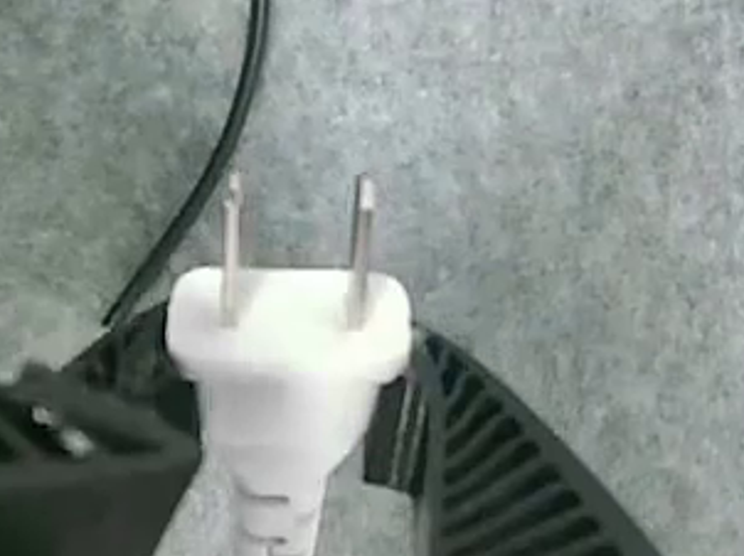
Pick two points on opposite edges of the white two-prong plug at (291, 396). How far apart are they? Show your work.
Physical size ≈ 2.3 cm
Opposite edges: (166, 335), (365, 432)
Apparent size = √((365 - 166)² + (432 - 335)²) = 221 px
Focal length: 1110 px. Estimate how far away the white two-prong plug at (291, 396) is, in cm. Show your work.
Distance = focal length · physical size / apparent size = 1110 · 2.3 / 221 = 11.6 cm
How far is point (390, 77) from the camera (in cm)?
24.6
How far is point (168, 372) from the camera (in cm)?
11.2
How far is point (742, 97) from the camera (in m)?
0.28
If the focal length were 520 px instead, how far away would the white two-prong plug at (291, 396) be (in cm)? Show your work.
Distance = focal length · physical size / apparent size = 520 · 2.3 / 221 = 5.4 cm
